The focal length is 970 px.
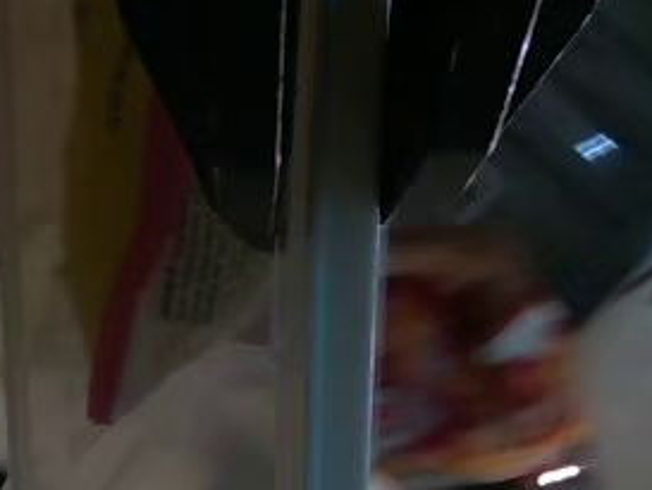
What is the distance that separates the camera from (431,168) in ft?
0.290

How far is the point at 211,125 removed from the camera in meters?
0.084

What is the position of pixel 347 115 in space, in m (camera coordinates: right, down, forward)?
(0.002, -0.012, 0.089)

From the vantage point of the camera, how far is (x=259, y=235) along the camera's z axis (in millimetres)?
99

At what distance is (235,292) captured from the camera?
0.378 feet

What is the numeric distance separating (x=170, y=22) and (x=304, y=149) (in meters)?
0.020

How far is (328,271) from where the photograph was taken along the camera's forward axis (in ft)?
0.331

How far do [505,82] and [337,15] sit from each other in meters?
0.016

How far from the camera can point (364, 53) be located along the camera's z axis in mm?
87

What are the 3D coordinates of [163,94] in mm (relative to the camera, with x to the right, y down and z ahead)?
(-14, -13, 82)

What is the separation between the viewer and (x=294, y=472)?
11.8cm

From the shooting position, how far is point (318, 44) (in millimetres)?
86

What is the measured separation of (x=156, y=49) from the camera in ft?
0.253

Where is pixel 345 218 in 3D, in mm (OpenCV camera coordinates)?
(2, -2, 96)
